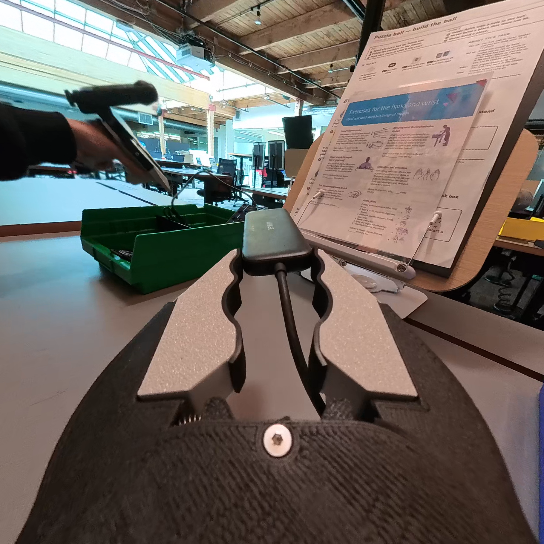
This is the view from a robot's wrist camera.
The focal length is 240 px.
Tell me the distance between the camera and the spot at x=106, y=287. Round it. Answer: 16 in
Between the spot at x=194, y=259 and the spot at x=106, y=287, how far is it? Round it. Answer: 6 in
Tell me if the spot at x=417, y=261 is nearer to the camera than 30 in. Return a boolean. Answer: true
Range to the spot at x=399, y=1? Round it. Answer: 130 in
The spot at x=194, y=259 is how far from the camera? Round it. Answer: 17 in
